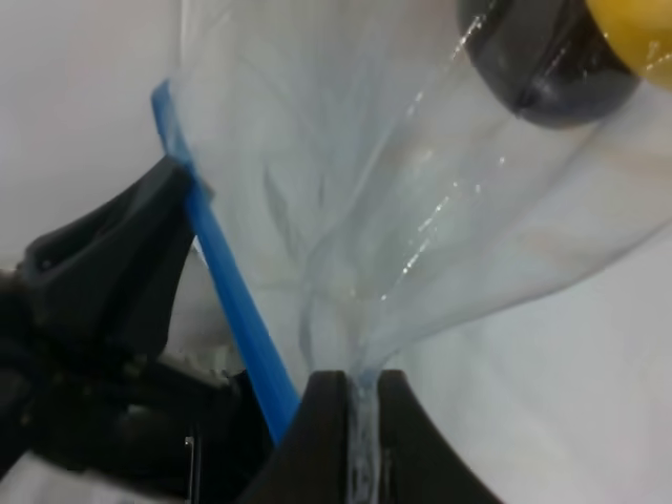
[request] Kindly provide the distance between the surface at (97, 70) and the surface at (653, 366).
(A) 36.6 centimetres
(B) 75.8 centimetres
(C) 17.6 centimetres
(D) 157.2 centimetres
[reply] (B) 75.8 centimetres
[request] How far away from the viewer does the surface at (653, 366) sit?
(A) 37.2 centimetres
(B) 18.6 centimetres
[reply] (B) 18.6 centimetres
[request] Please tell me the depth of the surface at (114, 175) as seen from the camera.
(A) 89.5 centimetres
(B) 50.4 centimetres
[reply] (A) 89.5 centimetres
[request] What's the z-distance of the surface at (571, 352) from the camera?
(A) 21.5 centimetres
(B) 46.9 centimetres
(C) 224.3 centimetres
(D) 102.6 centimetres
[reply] (A) 21.5 centimetres
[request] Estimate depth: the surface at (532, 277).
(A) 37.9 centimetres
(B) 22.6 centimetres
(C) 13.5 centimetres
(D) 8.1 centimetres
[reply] (B) 22.6 centimetres
